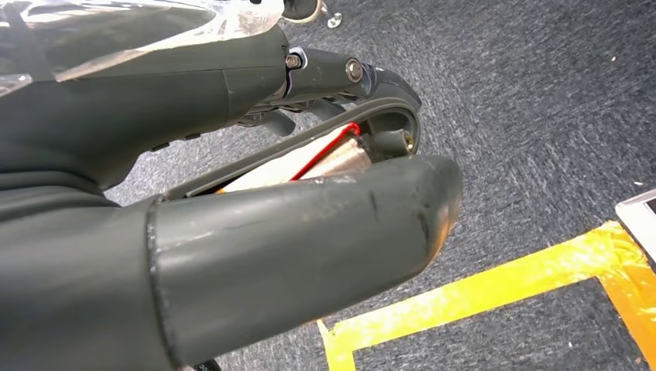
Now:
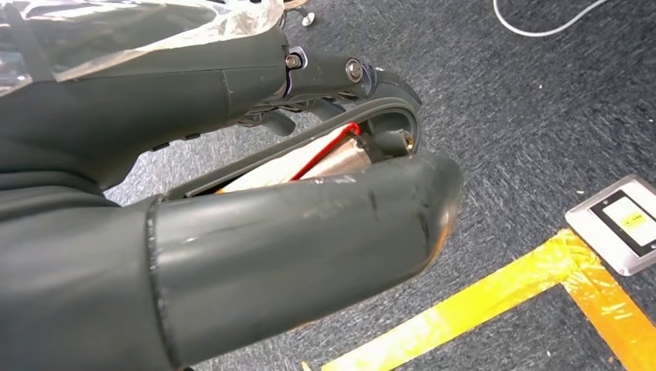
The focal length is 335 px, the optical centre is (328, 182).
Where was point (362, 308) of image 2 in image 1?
hidden
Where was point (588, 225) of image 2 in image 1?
[640, 221]
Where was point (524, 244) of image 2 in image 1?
[562, 231]
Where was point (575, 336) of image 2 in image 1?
[602, 332]
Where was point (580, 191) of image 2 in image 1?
[638, 182]
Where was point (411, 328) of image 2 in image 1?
[428, 299]
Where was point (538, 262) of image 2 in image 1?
[576, 252]
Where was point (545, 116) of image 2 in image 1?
[613, 94]
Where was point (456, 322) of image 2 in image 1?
[477, 300]
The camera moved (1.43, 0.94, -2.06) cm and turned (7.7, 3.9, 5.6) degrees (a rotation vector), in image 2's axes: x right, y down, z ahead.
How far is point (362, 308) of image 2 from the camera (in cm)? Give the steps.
Same point in image 1: hidden, so can't triangulate
Estimated depth ≈ 61.9 cm
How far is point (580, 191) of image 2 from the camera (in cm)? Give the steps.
Same point in image 1: (638, 182)
Lens distortion: small
Corrected for the turn = (638, 182) rotated by (-7.7, -3.9, -5.6) degrees = (600, 198)
Shift in x = 600 − 580 = 20 px
Pixels from centre = 600 − 328 = 272 px
Depth = (focal length × move right − pixels from centre × move ahead) ÷ shift = (335 × 1.43 − 272 × (-2.06)) ÷ 20 = (479.05 − (-560.32)) ÷ 20 = 1039.37 ÷ 20 = 52.0 cm
